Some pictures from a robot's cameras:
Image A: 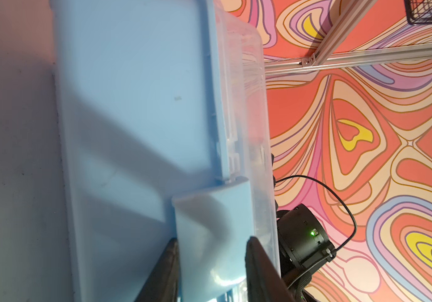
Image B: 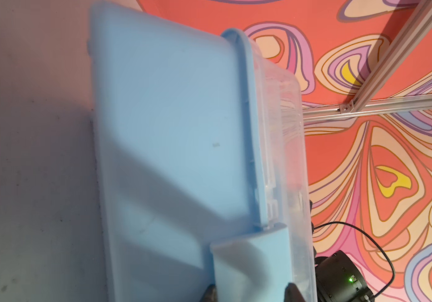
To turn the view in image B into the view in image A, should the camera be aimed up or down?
Down.
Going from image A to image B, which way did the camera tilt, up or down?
Up.
